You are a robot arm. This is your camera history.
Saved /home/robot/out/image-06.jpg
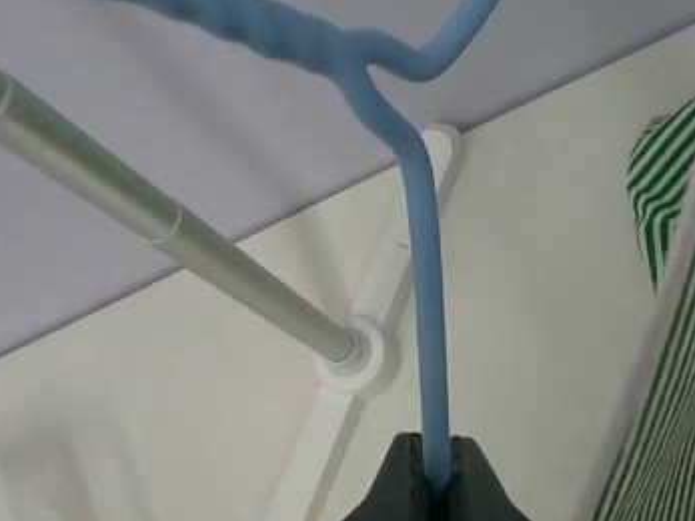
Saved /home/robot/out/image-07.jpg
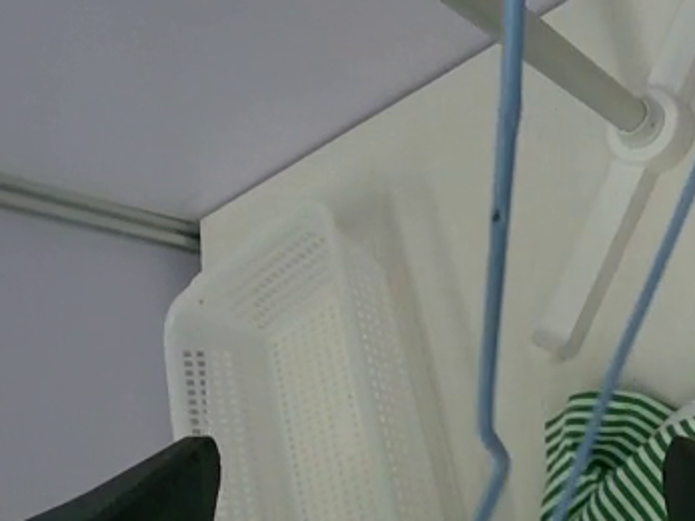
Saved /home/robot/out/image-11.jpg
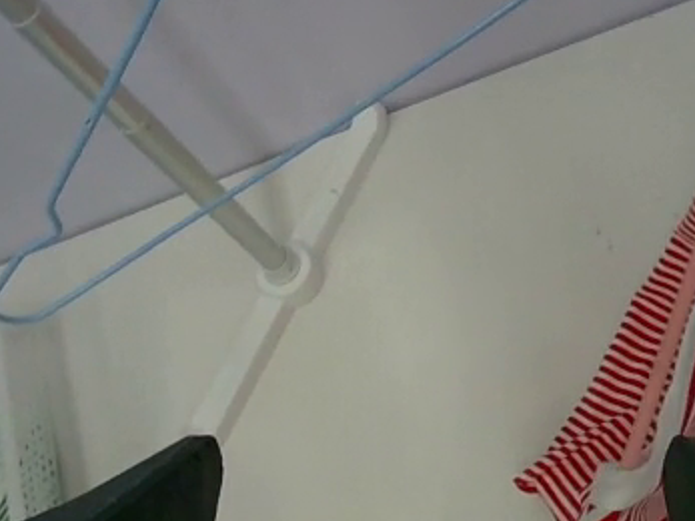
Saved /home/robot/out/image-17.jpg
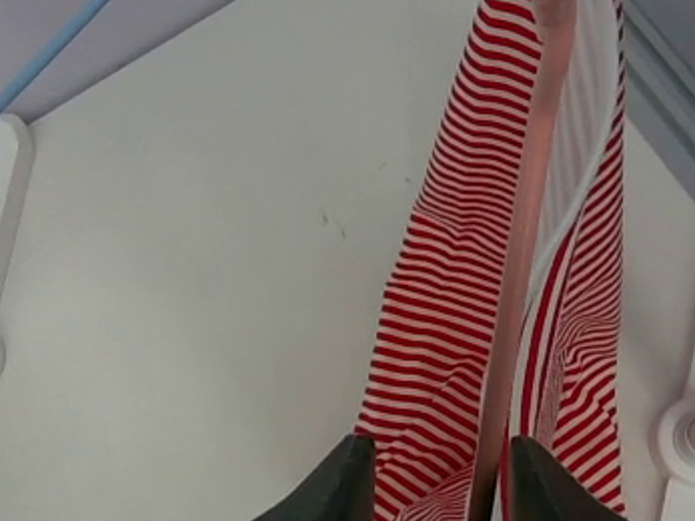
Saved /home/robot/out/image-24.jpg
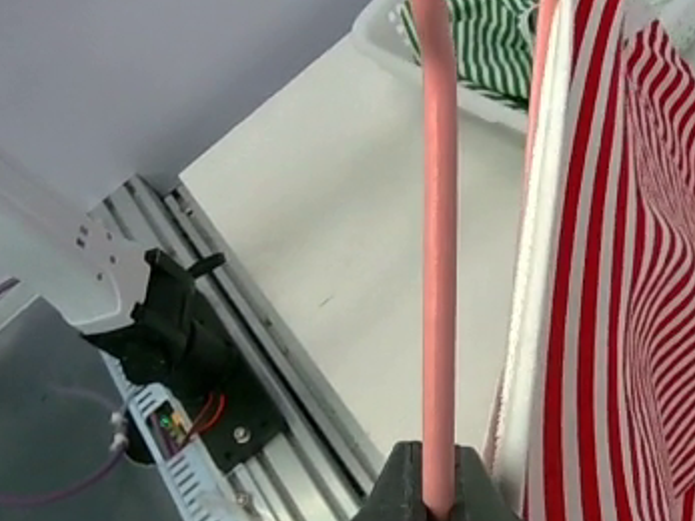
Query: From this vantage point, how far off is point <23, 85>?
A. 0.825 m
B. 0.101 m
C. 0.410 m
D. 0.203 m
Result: A
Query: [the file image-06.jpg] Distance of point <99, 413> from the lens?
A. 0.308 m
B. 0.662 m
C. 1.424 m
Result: B
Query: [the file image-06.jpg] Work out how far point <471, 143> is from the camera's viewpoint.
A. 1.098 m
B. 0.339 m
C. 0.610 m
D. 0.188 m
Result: C
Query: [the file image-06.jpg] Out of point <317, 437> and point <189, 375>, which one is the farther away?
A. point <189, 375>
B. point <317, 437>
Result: A
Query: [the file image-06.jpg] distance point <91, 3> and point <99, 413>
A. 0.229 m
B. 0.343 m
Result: B
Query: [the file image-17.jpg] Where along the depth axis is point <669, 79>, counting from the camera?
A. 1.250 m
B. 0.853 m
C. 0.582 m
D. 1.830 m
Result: C
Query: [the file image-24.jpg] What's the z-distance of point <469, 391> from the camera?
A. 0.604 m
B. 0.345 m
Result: A
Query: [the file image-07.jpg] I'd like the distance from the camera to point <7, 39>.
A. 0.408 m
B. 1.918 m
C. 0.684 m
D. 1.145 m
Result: C
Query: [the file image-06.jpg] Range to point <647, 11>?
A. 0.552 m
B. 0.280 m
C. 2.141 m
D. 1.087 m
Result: A
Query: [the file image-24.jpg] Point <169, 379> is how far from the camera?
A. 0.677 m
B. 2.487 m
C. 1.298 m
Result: A
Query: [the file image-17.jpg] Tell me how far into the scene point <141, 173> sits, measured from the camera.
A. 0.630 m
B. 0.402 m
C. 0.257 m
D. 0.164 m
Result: A
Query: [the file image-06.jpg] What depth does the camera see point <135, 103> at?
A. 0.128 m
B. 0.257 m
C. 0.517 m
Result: C
